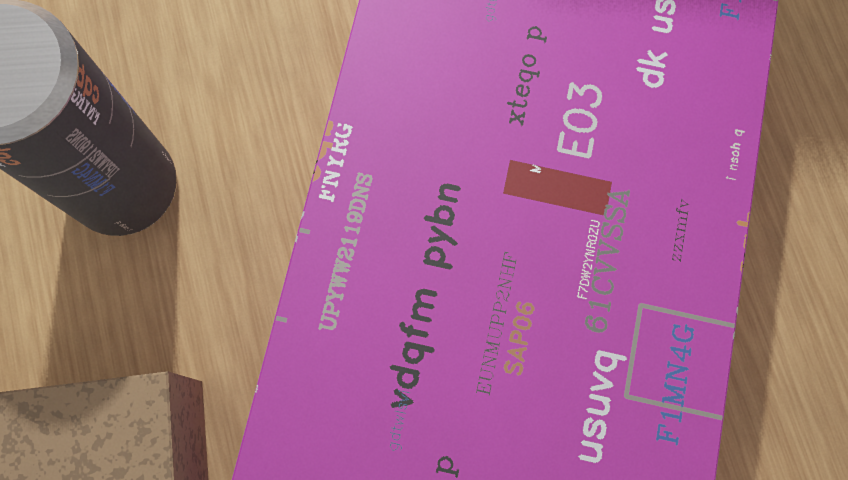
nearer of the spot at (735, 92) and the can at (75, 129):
The can at (75, 129)
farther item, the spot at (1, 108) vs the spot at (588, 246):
The spot at (588, 246)
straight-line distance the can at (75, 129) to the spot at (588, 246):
20cm
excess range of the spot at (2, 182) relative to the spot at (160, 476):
9cm
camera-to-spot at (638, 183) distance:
35cm
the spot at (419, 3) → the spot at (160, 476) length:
23cm
